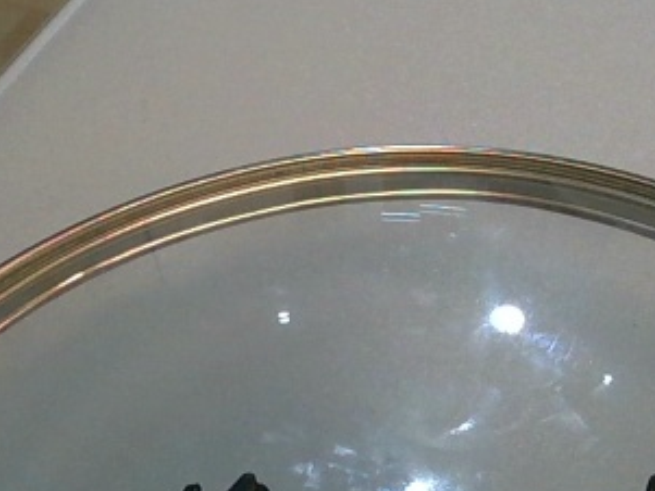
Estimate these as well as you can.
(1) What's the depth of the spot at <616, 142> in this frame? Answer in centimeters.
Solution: Estimated at 29.8 cm.
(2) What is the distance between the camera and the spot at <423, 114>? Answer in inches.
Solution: That's 12.6 in.
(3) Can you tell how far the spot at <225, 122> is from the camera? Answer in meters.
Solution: Roughly 0.331 m.
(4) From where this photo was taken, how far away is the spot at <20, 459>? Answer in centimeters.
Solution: Approximately 17.1 cm.
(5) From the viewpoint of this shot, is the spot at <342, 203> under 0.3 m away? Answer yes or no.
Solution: yes
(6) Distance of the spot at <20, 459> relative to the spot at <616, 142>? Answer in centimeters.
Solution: That's roughly 21.8 cm.
